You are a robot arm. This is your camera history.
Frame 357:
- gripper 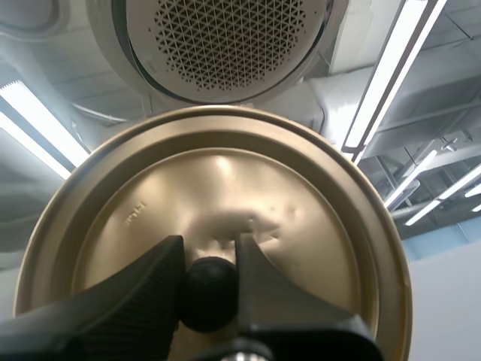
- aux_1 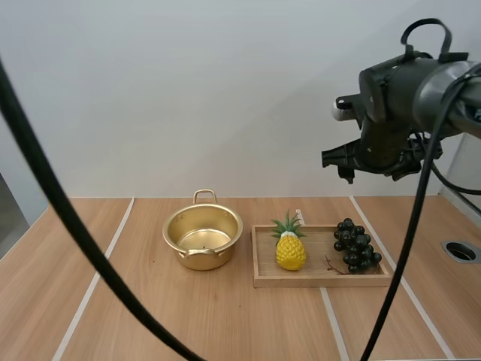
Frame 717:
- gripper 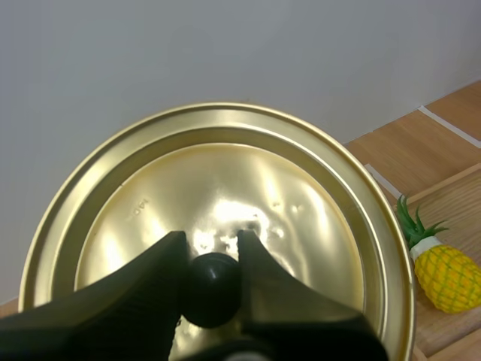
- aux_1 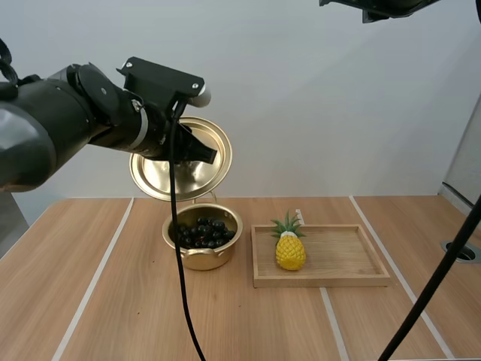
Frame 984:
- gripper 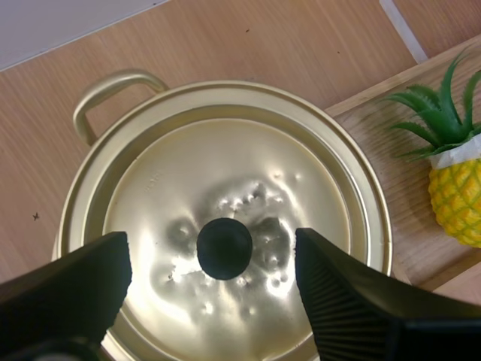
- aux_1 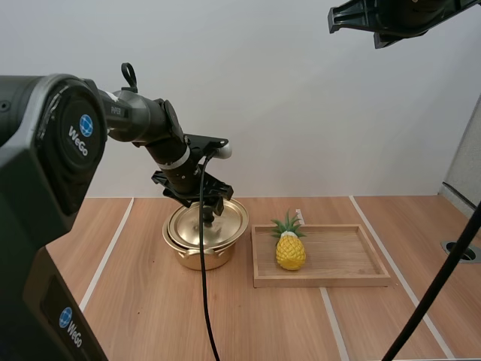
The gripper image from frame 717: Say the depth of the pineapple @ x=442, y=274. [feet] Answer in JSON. {"estimate_ft": 0.9}
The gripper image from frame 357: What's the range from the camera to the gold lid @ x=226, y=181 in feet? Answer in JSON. {"estimate_ft": 0.5}
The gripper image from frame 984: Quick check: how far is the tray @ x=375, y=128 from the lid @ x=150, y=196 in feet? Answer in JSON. {"estimate_ft": 0.6}
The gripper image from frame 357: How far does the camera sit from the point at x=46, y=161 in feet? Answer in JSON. {"estimate_ft": 5.1}
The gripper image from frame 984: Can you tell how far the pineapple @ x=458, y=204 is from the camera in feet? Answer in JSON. {"estimate_ft": 0.6}
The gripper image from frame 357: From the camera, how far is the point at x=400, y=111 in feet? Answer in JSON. {"estimate_ft": 7.6}
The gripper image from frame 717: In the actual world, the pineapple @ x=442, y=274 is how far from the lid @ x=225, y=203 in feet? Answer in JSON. {"estimate_ft": 0.9}
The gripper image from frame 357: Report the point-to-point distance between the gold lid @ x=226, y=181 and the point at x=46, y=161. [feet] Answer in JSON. {"estimate_ft": 5.8}
